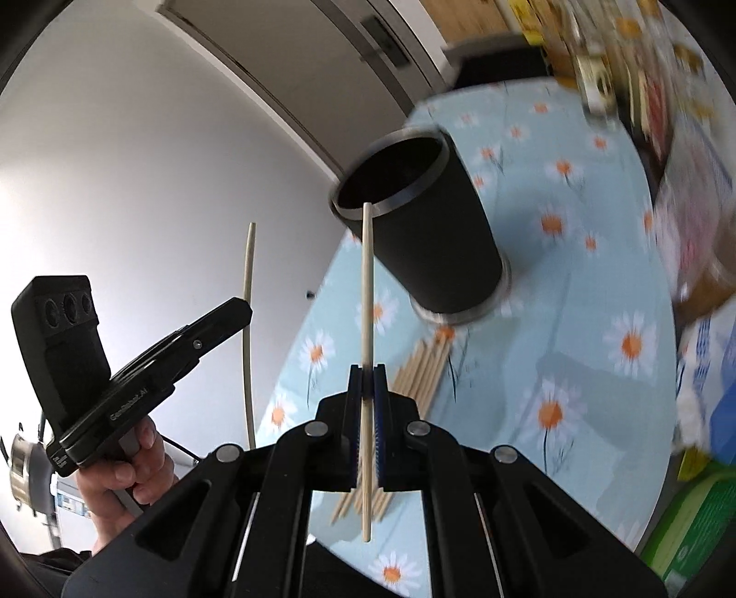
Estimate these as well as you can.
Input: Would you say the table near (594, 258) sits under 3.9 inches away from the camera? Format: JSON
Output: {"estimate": false}
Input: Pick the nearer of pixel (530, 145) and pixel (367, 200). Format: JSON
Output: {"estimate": "pixel (367, 200)"}
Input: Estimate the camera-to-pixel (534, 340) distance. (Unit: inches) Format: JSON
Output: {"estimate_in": 8.9}
